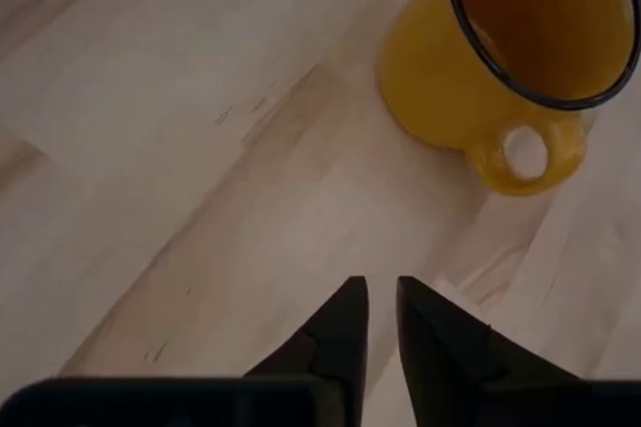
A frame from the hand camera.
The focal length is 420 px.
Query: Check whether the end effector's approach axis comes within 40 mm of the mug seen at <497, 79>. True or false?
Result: false
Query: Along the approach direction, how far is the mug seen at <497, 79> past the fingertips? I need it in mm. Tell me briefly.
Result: 97 mm from the fingertips.
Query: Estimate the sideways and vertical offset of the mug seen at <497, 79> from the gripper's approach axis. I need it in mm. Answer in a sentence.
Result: The gripper should go 56 mm right and 54 mm up.
